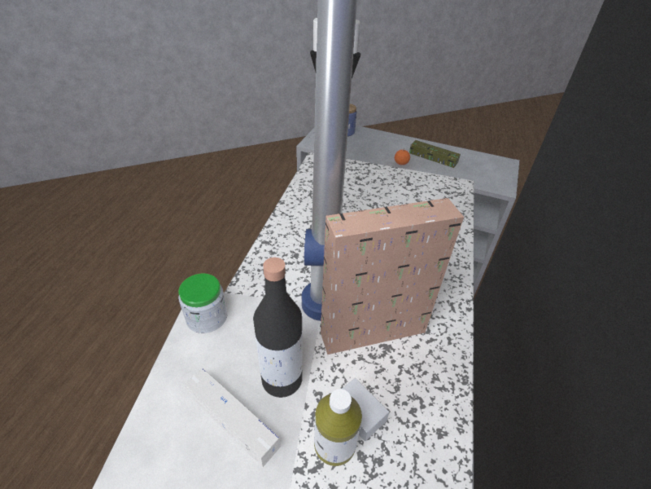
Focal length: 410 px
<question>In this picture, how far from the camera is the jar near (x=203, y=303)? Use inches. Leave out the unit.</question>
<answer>30.4</answer>
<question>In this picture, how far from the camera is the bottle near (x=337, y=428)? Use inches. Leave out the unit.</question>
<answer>22.9</answer>
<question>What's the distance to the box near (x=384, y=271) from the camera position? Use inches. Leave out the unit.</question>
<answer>26.8</answer>
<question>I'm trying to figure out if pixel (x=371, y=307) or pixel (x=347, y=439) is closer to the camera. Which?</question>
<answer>pixel (x=347, y=439)</answer>
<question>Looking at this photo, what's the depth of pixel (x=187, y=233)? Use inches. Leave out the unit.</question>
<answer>97.1</answer>
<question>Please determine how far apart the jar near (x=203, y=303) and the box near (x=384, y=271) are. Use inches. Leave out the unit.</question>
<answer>13.7</answer>
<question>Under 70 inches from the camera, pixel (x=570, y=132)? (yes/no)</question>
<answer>Yes</answer>
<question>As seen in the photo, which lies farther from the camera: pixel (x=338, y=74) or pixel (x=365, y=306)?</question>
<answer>pixel (x=365, y=306)</answer>
